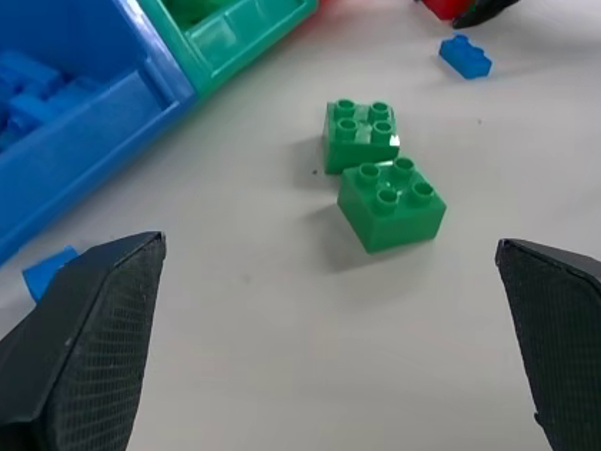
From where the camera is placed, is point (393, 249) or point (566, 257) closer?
point (566, 257)

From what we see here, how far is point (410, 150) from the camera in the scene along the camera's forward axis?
10.97 inches

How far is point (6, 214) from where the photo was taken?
0.181m

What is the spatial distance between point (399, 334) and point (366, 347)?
0.54 inches

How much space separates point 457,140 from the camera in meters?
0.287

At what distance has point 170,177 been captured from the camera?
0.251 meters

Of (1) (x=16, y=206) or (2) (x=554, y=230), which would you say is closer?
(1) (x=16, y=206)

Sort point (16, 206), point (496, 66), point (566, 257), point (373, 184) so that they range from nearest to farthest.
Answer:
point (566, 257) < point (16, 206) < point (373, 184) < point (496, 66)

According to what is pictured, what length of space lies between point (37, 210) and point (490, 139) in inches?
8.47

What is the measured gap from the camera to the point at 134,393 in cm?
8.5

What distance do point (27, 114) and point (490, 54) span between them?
269 millimetres

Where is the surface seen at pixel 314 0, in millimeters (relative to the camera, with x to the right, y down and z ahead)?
(8, -128, 317)

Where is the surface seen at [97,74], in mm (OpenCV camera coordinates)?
(-90, -67, 248)

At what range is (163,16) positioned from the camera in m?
0.233

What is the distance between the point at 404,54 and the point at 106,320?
1.012 ft

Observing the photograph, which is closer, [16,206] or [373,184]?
[16,206]

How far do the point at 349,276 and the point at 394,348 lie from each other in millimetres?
35

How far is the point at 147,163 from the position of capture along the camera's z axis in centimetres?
25.7

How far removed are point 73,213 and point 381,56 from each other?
0.672 feet

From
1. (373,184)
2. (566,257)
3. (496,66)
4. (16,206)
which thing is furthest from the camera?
(496,66)

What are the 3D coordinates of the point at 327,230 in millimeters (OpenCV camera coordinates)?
(11, 2, 237)

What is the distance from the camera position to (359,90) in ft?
1.023

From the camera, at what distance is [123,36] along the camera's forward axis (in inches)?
8.90
